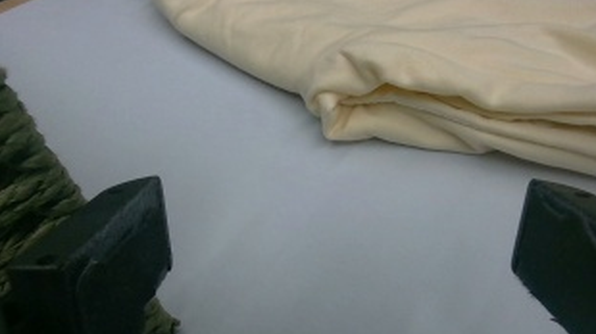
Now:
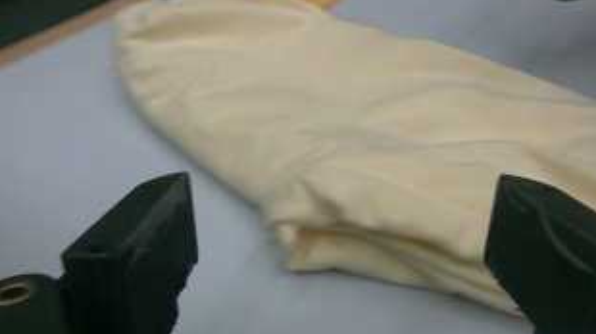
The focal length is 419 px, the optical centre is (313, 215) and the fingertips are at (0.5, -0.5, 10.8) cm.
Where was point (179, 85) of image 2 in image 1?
out of view
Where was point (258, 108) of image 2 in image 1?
[291, 10]
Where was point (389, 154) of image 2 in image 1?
[420, 32]
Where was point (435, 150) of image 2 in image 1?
[463, 29]
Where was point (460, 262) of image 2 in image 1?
[490, 115]
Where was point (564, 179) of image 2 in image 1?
[582, 51]
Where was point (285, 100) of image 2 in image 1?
[316, 6]
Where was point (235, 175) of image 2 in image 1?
[273, 66]
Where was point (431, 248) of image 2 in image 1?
[462, 105]
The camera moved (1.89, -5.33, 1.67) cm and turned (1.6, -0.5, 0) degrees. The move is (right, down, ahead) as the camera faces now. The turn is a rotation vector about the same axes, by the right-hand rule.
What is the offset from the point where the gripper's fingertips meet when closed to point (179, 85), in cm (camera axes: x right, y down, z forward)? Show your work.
In image 1: out of view, so can't triangulate
Depth by eye ≈ 24.8 cm
Right of the camera = (x − centre x) × depth / focal length = (179 − 313) × 24.8 / 419 = -7.9 cm
Down from the camera = (y − centre y) × depth / focal length = (85 − 215) × 24.8 / 419 = -7.7 cm
Offset = (right, down, depth) − fingertips = (-7.9, -7.7, 24.8) − (0.5, -0.5, 10.8) = (-8.4, -7.2, 14.0) cm
Would closing now pinch that exact spot? no
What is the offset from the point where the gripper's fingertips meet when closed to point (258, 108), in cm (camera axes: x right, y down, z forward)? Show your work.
In image 1: (291, 10)
Lens distortion: small
With the camera's turn undone = (291, 10) rotated by (-1.6, 0.5, 0) degrees = (295, 24)
Shift in y = 24 − 108 = -84 px
Pixels from centre = 24 − 215 = -191 px
Depth = (focal length × move down − pixels from centre × move ahead) / shift = (419 × (-5.33) − (-191) × 1.67) / (-84) = (-2233.27 − (-318.97)) / (-84) = -1914.3 / (-84) = 22.8 cm
Right of the camera = (x − centre x) × depth / focal length = (258 − 313) × 22.8 / 419 = -3.0 cm
Down from the camera = (y − centre y) × depth / focal length = (108 − 215) × 22.8 / 419 = -5.8 cm
Offset = (right, down, depth) − fingertips = (-3.0, -5.8, 22.8) − (0.5, -0.5, 10.8) = (-3.5, -5.3, 12.0) cm
Would closing now pinch that exact spot? no
